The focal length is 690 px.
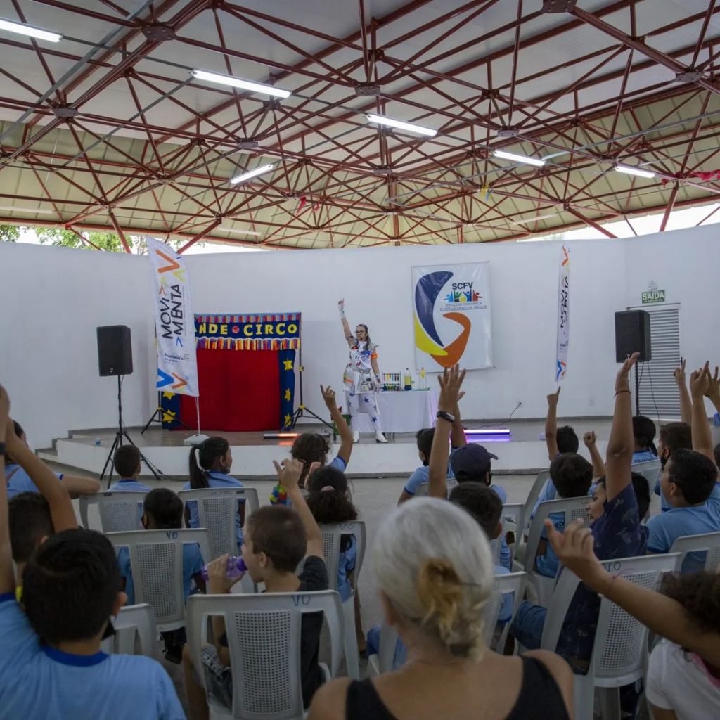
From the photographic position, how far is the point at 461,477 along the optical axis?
3.29m

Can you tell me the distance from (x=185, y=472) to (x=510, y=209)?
1257 centimetres

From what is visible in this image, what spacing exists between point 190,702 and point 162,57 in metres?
8.92

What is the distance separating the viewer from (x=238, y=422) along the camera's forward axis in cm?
1081

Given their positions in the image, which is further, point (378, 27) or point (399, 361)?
point (399, 361)

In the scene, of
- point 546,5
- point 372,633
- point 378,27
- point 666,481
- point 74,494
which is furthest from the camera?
point 378,27

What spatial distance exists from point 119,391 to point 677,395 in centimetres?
808

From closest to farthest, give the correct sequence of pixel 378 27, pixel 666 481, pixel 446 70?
1. pixel 666 481
2. pixel 378 27
3. pixel 446 70

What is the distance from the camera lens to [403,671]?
3.55 ft

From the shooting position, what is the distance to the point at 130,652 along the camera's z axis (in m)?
2.21

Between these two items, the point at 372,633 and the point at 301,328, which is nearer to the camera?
the point at 372,633

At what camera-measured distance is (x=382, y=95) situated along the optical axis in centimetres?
905

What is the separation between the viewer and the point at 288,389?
10742mm

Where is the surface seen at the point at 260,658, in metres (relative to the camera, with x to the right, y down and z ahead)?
(-0.29, 0.86, 2.00)

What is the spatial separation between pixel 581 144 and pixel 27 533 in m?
15.5

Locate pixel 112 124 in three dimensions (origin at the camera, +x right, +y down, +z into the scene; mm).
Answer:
(-3821, -3626, 10695)

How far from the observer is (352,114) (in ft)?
38.8

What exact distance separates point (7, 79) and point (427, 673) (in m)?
10.9

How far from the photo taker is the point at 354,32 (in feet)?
29.1

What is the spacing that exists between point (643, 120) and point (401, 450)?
371 inches

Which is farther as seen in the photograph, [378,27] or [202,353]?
[202,353]

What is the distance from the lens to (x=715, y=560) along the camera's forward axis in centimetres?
256

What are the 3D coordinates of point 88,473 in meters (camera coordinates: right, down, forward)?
(-3.45, 1.44, 8.82)
